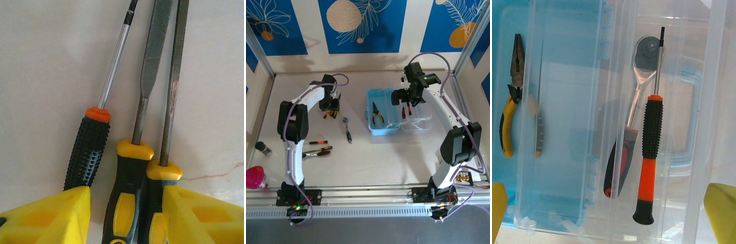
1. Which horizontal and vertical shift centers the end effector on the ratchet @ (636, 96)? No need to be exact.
right: 0.03m; up: 0.01m
